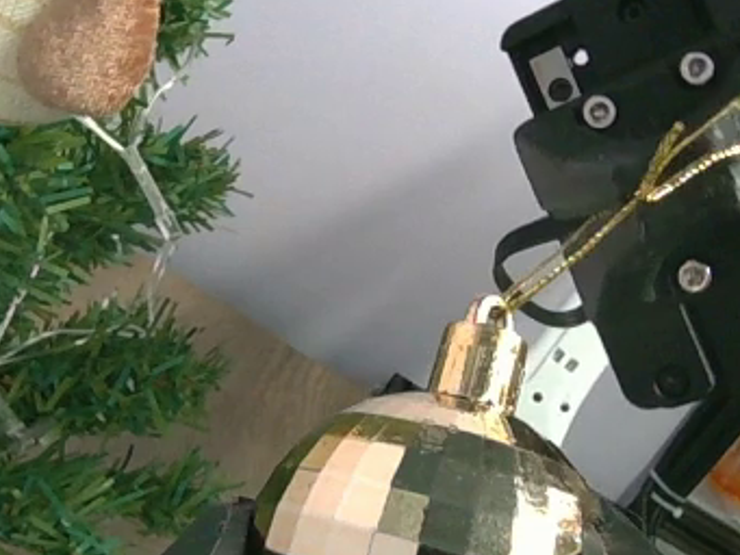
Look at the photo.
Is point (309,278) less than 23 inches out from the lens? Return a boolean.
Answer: false
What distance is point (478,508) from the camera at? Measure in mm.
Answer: Around 78 millimetres.
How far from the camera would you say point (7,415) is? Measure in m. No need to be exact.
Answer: It's 0.25 metres away.
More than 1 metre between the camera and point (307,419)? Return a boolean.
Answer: false
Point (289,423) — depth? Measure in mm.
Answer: Estimated at 722 millimetres.
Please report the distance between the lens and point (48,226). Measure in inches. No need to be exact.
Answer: Looks like 8 inches.
